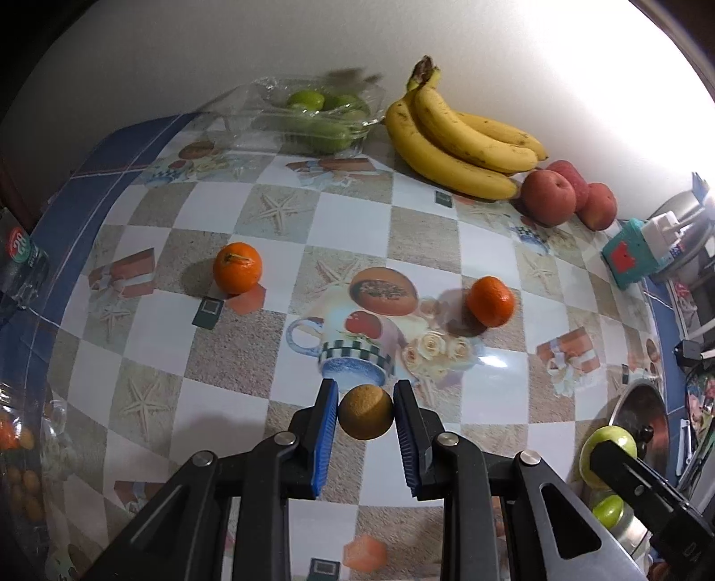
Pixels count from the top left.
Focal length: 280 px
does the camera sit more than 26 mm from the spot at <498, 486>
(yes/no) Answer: Yes.
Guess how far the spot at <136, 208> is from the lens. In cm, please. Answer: 20.2
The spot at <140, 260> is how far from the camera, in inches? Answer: 7.3
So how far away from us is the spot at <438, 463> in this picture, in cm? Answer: 7.3
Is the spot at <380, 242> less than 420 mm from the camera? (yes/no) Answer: Yes.
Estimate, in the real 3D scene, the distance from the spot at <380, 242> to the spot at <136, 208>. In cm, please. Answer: 26.3
